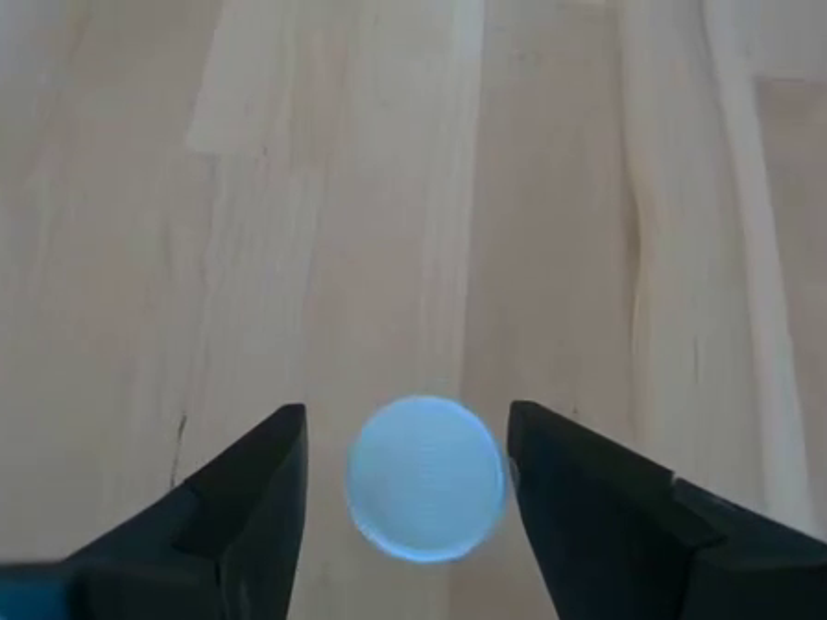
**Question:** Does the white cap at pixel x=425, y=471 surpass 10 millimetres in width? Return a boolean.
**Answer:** true

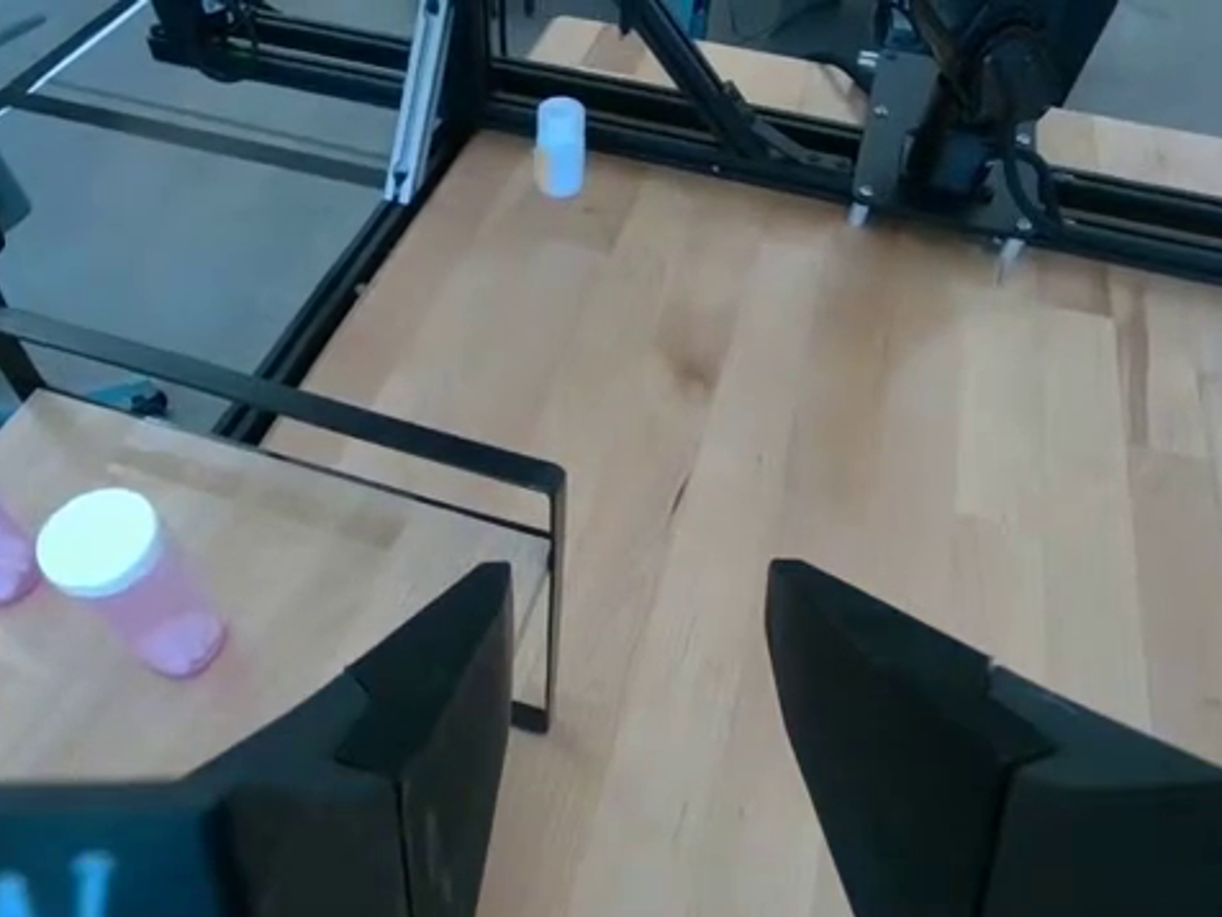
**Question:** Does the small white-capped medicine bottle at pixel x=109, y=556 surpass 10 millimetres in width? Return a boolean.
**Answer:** true

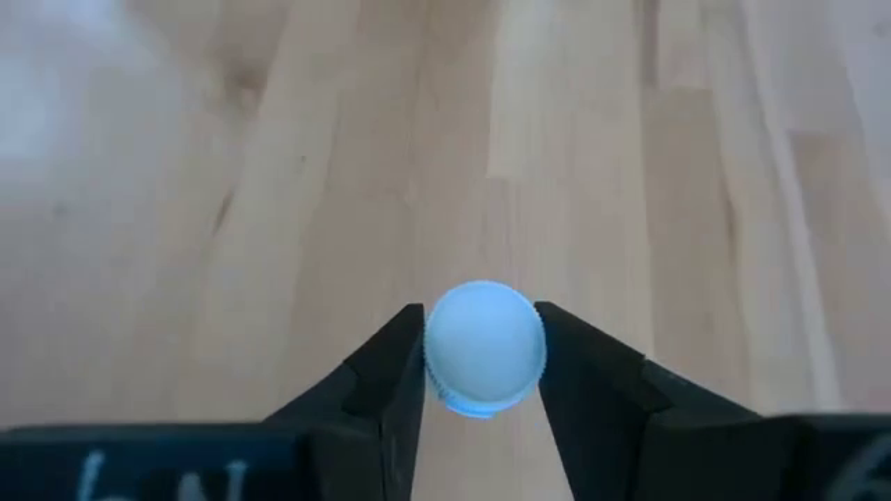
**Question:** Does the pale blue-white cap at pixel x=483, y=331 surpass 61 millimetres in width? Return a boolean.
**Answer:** false

